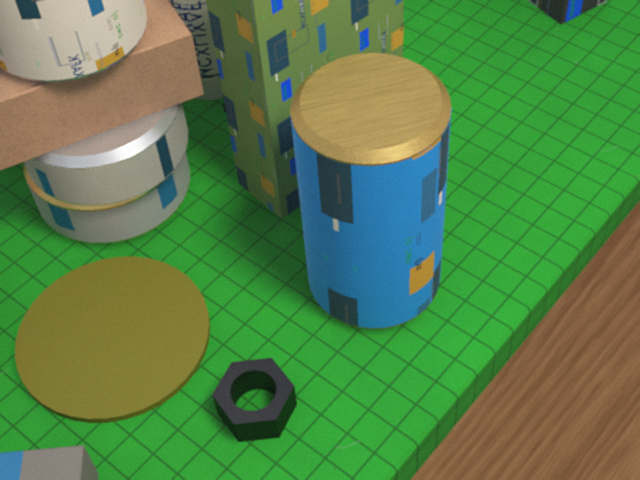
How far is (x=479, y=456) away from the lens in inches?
46.87

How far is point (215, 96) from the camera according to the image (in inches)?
22.72

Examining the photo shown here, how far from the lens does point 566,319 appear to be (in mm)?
1312

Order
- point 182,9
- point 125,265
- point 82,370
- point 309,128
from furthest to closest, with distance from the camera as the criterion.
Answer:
point 182,9, point 125,265, point 82,370, point 309,128

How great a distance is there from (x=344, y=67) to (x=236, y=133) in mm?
107

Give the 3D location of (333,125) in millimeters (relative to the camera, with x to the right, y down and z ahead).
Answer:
(5, -46, 383)

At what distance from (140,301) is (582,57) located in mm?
305

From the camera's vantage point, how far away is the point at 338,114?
387 mm

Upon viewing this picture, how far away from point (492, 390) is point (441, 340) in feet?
2.687

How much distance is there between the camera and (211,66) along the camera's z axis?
0.559 metres

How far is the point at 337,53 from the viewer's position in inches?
18.35

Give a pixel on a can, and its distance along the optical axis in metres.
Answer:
[372, 186], 0.384 metres

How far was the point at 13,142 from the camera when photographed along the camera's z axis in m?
0.443

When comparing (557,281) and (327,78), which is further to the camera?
(557,281)

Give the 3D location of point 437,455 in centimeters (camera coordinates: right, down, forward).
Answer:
(14.6, 26.8, 119.5)

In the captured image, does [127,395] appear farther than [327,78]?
Yes

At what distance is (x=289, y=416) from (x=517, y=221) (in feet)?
0.535

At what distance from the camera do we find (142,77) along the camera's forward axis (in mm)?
452
